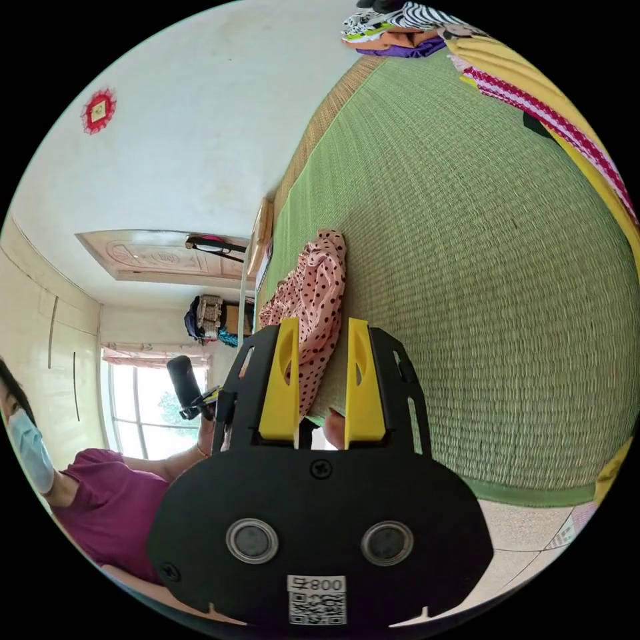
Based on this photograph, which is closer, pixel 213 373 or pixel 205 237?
pixel 205 237

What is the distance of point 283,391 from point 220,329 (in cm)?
261.8

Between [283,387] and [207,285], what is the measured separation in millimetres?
2394

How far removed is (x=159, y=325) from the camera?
2.37 meters

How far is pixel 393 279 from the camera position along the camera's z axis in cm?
18.8

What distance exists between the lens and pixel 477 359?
10.7 centimetres

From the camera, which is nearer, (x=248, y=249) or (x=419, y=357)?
(x=419, y=357)

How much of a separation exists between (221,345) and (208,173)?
271.6 centimetres

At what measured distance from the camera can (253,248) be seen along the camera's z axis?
108.9 cm

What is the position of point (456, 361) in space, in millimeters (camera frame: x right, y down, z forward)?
(104, 28, 122)

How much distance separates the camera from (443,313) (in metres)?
0.14

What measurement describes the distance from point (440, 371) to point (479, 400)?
0.133ft

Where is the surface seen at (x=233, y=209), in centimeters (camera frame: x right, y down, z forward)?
(-55.3, -71.7, 94.9)

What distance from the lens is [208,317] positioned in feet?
7.02

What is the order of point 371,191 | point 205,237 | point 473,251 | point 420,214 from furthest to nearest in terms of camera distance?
point 205,237 > point 371,191 > point 420,214 > point 473,251

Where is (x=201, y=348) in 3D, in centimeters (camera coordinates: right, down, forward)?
(-197.8, 37.1, 264.4)

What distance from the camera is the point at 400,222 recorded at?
0.18 m

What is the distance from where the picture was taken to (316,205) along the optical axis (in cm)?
39.4

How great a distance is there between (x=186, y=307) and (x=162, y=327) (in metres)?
0.56

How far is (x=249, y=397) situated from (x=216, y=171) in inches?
44.00

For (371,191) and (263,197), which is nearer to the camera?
(371,191)

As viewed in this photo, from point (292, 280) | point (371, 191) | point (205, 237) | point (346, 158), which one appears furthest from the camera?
point (205, 237)

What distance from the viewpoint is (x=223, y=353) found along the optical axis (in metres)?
2.87
